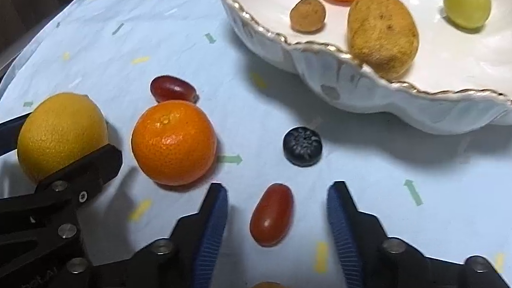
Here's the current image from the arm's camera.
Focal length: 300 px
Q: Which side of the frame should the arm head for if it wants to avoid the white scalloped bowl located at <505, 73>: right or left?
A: Left.
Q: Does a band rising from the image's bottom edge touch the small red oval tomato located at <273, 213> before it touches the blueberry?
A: Yes.
